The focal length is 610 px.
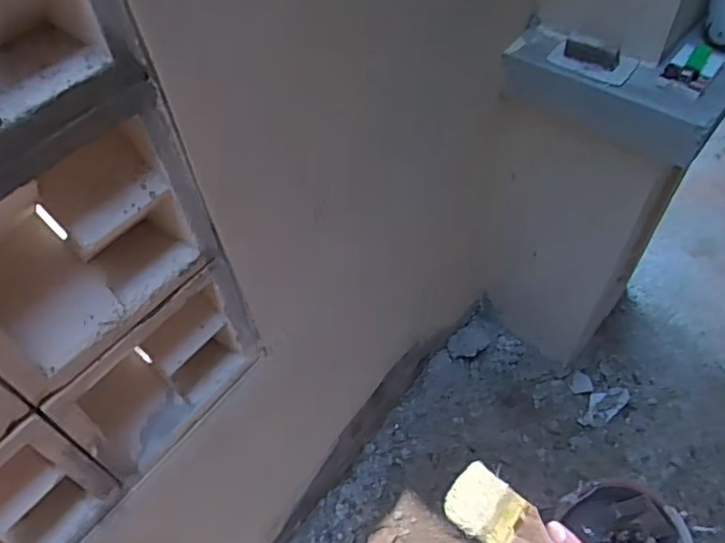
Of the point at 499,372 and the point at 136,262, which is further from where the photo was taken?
the point at 499,372

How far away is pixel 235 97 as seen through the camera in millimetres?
938

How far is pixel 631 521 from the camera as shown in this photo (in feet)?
3.691

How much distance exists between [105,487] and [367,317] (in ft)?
2.174

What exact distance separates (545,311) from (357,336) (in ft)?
1.418

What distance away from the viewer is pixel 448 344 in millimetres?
1416

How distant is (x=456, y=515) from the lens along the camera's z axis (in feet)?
1.760

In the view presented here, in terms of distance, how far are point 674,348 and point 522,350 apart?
1.285 ft

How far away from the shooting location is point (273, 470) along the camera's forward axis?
3.882 feet

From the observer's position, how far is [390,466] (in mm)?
1297

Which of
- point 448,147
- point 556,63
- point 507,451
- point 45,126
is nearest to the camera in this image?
point 45,126

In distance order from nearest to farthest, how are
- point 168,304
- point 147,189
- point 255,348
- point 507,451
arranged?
point 147,189, point 168,304, point 255,348, point 507,451

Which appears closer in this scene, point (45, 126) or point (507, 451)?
point (45, 126)

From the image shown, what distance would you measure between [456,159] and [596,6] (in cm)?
34.9

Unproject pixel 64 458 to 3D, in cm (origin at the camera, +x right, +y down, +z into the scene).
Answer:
(-26.4, 16.7, 56.2)

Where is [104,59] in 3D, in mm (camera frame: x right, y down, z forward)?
(-168, -139, 409)

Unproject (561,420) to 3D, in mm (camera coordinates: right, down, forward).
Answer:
(465, 348, 1392)

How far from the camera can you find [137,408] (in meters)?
0.660

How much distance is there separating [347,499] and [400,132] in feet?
2.421

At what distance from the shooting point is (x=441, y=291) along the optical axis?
128.8cm

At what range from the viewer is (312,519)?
47.39 inches

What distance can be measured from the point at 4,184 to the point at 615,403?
1.348m
